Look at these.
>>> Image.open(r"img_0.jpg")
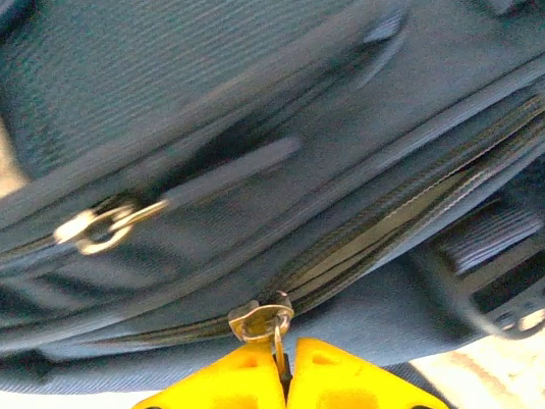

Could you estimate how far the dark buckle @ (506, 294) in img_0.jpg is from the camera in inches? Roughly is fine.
around 5 inches
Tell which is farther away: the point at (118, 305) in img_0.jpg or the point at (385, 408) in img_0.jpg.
the point at (118, 305) in img_0.jpg
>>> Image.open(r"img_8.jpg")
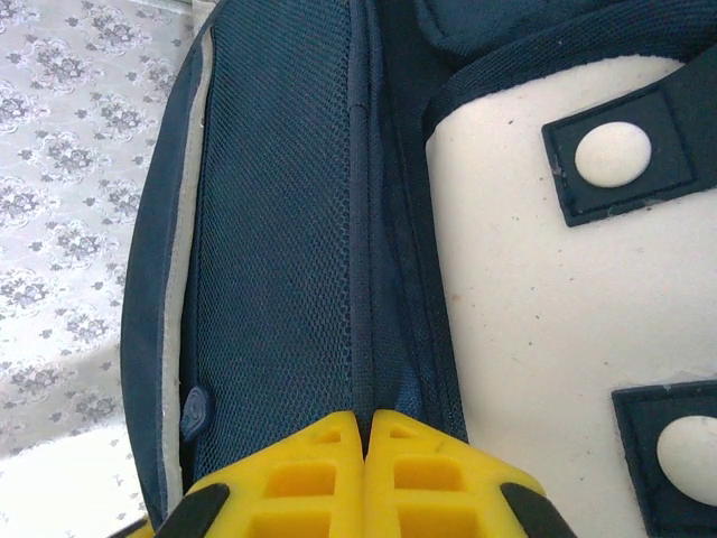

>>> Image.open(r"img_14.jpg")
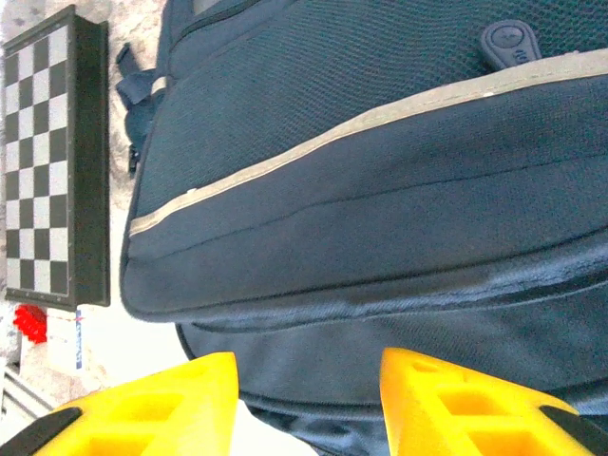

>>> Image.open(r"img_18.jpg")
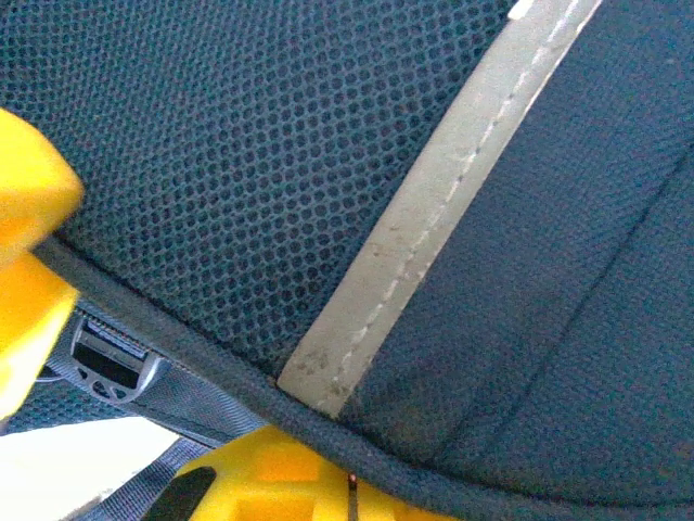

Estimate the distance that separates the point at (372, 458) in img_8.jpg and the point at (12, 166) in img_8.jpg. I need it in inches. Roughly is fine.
around 26 inches
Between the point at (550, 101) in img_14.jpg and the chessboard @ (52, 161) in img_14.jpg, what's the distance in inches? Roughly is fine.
around 20 inches
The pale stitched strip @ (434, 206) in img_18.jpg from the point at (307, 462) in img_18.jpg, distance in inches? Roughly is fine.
around 2 inches
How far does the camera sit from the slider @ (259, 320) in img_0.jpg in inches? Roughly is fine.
around 4 inches
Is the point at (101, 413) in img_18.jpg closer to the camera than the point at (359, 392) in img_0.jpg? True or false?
false
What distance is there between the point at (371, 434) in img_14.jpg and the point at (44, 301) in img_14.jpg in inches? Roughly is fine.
around 18 inches
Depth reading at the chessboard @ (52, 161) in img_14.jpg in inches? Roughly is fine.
around 18 inches
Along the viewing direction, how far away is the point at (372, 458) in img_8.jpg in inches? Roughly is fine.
around 3 inches
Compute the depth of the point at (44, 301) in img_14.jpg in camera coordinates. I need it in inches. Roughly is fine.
around 18 inches
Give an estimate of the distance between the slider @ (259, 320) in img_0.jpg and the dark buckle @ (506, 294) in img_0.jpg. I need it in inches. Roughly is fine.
around 3 inches
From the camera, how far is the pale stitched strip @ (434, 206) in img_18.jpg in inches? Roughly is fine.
around 3 inches
